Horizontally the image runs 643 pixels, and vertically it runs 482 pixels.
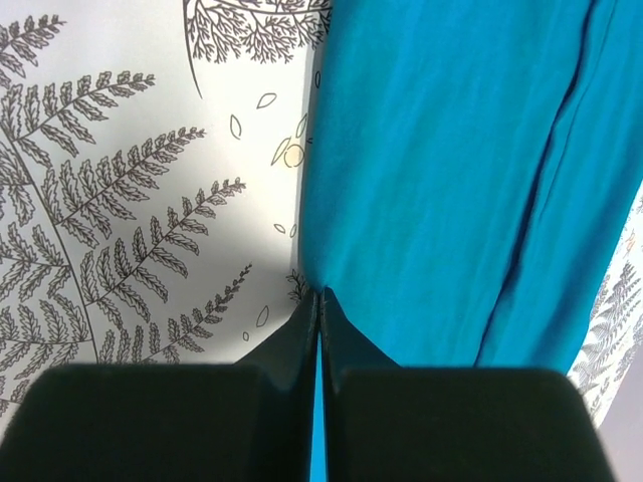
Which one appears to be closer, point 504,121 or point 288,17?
point 288,17

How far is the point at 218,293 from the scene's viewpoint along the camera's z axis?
0.426 ft

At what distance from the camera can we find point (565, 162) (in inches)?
8.00

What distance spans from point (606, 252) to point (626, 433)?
36.8 centimetres

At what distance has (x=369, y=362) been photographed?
80 millimetres

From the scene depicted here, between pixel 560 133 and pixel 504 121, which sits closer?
pixel 504 121

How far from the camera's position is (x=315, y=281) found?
0.478 ft

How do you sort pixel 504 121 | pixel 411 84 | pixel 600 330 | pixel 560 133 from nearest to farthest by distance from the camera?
1. pixel 411 84
2. pixel 504 121
3. pixel 560 133
4. pixel 600 330

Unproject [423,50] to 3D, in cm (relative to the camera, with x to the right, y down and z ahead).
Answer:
(3.4, -6.6, 13.3)

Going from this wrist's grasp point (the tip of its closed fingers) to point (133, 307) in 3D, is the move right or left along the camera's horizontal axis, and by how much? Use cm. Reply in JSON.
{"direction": "left", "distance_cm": 5.5}

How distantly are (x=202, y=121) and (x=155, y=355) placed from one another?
7.5 centimetres

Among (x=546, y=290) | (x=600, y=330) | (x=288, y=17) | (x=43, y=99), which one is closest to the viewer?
(x=43, y=99)

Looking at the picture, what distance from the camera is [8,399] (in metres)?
0.108

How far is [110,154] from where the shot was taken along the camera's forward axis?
9.9 centimetres

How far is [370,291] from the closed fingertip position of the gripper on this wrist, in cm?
2.4

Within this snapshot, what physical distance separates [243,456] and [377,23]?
124 mm

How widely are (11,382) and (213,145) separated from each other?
0.279 ft

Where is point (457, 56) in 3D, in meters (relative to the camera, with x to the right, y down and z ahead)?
(0.049, -0.068, 0.142)

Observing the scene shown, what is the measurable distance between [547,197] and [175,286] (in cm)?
18.7

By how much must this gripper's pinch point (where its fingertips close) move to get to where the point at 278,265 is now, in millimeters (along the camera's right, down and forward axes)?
(-14, -12, -11)

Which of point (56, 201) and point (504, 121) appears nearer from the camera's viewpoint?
point (56, 201)

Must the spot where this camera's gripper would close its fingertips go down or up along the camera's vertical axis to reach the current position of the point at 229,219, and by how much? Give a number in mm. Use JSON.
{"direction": "up", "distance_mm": 27}

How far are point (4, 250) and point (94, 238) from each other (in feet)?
0.064

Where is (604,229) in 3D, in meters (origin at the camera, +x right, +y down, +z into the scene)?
(0.173, -0.010, 0.239)

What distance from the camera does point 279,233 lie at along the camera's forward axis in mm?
134

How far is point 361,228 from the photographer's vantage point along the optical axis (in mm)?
146

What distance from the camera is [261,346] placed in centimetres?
9.0
